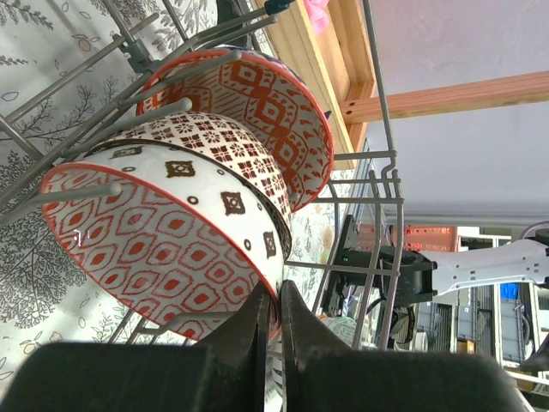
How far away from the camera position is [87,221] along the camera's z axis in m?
0.173

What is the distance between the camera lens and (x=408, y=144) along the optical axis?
2.507ft

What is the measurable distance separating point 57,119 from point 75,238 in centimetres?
7.4

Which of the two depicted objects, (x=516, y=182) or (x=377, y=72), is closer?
(x=377, y=72)

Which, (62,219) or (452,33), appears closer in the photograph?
(62,219)

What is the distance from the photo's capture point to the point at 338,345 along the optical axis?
0.032 m

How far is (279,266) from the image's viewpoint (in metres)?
0.117

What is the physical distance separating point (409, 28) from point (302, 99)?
46.7cm

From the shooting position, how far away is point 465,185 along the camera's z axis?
0.802 meters

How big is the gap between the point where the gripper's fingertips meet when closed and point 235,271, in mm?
47

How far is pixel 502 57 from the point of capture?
534 millimetres

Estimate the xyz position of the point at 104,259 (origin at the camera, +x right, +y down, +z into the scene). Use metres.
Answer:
(-0.096, 0.027, 0.184)

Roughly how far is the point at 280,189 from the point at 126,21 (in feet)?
0.578

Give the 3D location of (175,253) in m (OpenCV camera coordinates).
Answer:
(-0.060, 0.025, 0.196)

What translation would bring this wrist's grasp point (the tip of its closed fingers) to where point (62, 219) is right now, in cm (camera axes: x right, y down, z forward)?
(-10.2, -1.4, 1.3)

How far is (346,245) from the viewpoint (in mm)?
604

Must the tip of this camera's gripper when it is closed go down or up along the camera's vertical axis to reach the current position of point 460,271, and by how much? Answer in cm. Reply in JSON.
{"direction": "down", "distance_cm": 7.8}

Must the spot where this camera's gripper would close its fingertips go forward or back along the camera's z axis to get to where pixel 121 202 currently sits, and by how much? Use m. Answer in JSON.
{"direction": "forward", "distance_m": 0.032}

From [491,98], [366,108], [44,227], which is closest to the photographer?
[44,227]

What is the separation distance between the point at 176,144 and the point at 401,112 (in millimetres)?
428

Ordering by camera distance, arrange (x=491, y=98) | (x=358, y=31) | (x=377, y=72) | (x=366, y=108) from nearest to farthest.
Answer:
1. (x=377, y=72)
2. (x=491, y=98)
3. (x=366, y=108)
4. (x=358, y=31)

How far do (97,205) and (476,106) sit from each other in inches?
17.96

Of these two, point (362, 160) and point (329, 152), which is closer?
point (329, 152)

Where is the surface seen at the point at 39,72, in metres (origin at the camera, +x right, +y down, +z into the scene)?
(-0.132, -0.076, 0.182)

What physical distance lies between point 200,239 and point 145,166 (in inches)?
3.27

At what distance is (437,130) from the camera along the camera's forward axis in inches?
27.68

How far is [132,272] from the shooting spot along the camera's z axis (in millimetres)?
191
